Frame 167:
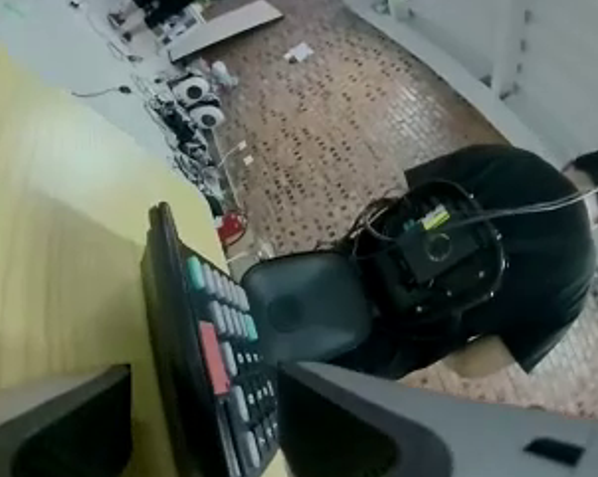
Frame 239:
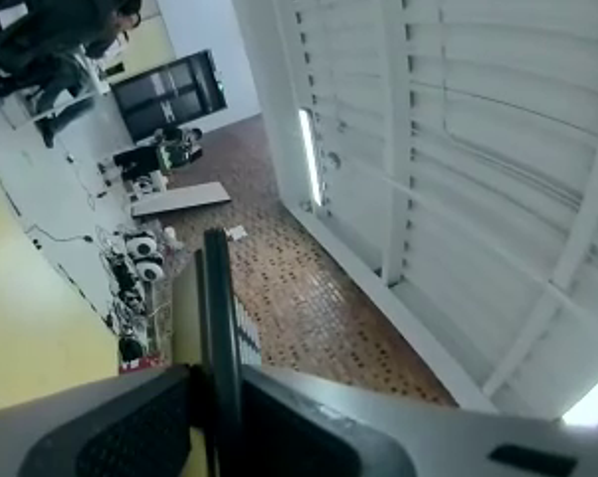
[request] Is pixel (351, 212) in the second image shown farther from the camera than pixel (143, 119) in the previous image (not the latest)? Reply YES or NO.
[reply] YES
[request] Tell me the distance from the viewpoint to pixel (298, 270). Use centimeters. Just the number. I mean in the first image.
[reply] 67
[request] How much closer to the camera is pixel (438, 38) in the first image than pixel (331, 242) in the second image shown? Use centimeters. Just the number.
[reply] 114
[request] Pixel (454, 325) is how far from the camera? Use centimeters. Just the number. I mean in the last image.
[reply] 281
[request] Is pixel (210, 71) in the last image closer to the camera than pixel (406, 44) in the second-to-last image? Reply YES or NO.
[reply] NO
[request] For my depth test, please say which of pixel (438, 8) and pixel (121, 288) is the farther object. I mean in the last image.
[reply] pixel (121, 288)
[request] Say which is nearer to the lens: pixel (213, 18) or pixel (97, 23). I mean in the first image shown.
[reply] pixel (97, 23)
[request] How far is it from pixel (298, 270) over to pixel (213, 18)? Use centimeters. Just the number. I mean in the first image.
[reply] 527
